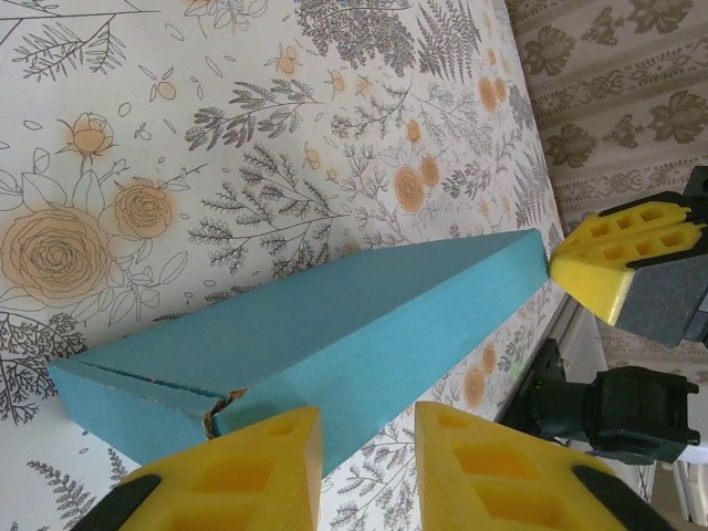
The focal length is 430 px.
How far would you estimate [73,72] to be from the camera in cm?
19.0

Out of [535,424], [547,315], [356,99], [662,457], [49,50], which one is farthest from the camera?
[547,315]

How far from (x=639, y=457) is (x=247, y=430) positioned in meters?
0.449

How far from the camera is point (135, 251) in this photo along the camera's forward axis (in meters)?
0.203

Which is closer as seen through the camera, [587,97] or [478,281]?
[478,281]

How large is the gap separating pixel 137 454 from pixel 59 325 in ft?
0.260

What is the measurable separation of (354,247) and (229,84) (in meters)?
0.134

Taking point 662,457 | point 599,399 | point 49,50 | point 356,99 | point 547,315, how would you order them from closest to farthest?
1. point 49,50
2. point 356,99
3. point 662,457
4. point 599,399
5. point 547,315

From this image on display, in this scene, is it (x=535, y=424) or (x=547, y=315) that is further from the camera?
(x=547, y=315)

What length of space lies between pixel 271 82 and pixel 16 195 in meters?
0.156

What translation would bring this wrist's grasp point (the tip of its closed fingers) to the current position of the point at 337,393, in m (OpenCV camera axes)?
(-0.007, -0.001, 0.021)

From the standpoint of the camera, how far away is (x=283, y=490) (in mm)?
61

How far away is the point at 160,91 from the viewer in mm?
219

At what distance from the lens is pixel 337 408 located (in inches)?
4.48

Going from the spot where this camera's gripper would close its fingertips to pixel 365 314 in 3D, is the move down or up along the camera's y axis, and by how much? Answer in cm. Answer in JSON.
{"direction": "up", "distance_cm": 1.9}

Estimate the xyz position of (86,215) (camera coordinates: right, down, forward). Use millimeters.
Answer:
(-120, -23, 190)

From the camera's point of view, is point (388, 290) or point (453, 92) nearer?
point (388, 290)

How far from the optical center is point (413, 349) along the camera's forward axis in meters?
0.137

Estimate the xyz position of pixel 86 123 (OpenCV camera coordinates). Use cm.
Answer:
(-12.2, -6.4, 19.2)

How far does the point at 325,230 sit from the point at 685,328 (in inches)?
8.15

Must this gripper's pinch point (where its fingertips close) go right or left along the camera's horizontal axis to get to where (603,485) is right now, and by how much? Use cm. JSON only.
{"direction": "right", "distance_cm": 3.2}

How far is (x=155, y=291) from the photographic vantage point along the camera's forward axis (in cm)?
20.8

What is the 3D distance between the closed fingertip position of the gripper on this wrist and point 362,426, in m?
0.027

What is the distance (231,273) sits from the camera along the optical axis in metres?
0.239

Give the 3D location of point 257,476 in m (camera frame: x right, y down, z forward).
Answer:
(-0.017, 0.036, 0.073)

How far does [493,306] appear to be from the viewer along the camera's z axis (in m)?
0.178

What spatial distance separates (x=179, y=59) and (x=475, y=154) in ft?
1.066
